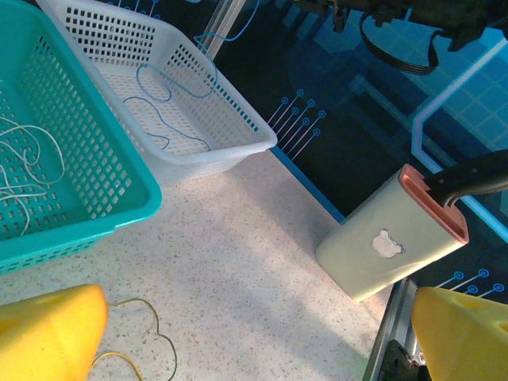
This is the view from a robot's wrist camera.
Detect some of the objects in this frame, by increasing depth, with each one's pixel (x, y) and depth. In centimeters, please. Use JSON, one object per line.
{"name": "teal plastic basket", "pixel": [105, 186], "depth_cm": 33.2}
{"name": "black handled knife", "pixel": [486, 174], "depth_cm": 44.9}
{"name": "white plastic basket", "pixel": [183, 137], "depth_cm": 55.9}

